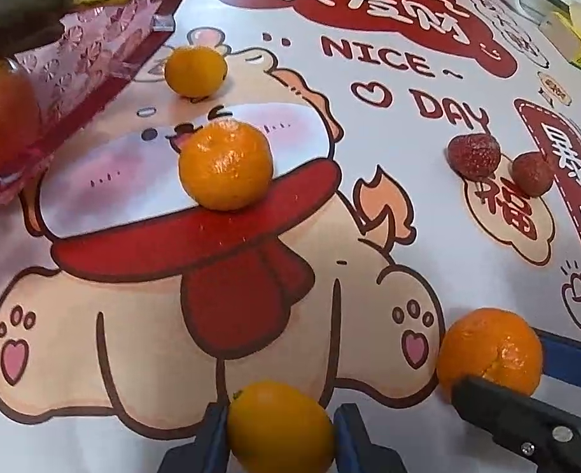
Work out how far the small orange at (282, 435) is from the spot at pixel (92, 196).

5.6 inches

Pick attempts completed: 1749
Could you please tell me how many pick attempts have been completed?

1749 pick attempts have been completed.

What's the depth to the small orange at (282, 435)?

3.9 inches

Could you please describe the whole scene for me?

Several small orange citrus fruits and two wrinkled, dark red fruits rest on a white surface printed with a cartoon animal wearing a red scarf. Dark gripper fingers appear along the bottom and right edges, with one orange fruit between the fingers at the bottom. Part of a translucent reddish-pink container is visible in the upper left.

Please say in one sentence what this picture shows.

The picture shows small orange fruits and two dark red wrinkled fruits on a cartoon-printed surface, with dark gripper fingers at the edges.

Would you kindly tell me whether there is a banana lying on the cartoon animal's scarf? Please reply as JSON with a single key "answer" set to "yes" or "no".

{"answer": "no"}

